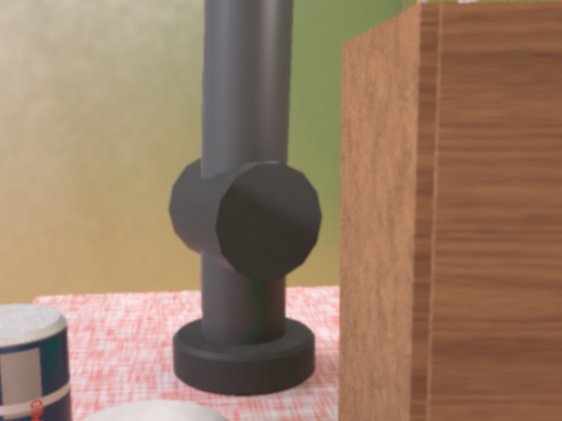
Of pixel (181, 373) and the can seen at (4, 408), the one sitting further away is pixel (181, 373).
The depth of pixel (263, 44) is 0.603 m.
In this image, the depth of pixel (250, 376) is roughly 0.612 m.
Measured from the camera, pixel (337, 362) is 0.695 m away.
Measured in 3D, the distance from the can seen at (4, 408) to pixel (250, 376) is 0.229 m.
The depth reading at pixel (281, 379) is 0.622 m.
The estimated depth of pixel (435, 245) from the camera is 0.218 m.
